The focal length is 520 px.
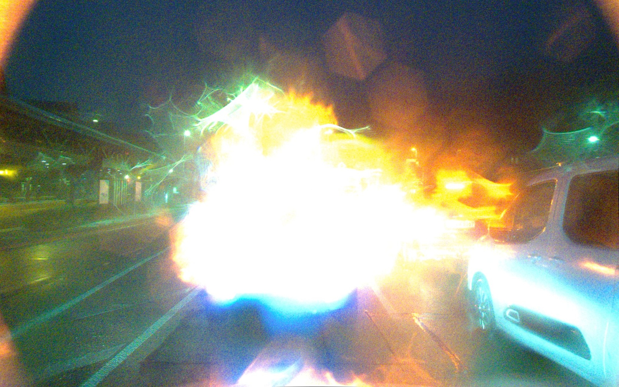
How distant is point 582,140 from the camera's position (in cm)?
393

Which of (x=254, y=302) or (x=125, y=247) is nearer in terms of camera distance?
(x=254, y=302)

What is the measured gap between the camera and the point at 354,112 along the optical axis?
163 ft

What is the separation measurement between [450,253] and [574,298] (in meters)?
5.97

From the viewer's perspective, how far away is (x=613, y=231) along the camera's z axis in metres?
3.56

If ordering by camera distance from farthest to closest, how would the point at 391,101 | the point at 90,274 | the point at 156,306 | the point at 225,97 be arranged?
the point at 391,101 > the point at 225,97 > the point at 90,274 > the point at 156,306

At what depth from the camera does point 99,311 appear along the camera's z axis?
6670mm

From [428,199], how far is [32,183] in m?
56.3

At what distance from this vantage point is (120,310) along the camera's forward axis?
22.1 ft

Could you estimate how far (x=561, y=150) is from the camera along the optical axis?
4084 millimetres

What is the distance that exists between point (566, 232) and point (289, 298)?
2772mm

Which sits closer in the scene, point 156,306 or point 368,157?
point 156,306

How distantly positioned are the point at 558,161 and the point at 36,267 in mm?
9883

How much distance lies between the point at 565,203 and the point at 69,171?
90.6 ft

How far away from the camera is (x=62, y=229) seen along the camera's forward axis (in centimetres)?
1944

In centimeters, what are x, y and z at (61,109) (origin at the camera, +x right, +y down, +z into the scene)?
(-1555, -477, 3201)

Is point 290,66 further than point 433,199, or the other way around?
point 433,199

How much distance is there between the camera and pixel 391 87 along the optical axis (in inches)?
1929

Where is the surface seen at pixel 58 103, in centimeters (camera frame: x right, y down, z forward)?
(-1585, -514, 3216)

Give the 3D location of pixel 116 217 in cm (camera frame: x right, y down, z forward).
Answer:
(-1032, 136, 2708)

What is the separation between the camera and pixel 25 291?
7940 mm

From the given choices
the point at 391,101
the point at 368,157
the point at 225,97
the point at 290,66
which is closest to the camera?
the point at 290,66

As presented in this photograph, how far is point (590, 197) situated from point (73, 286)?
7298 mm
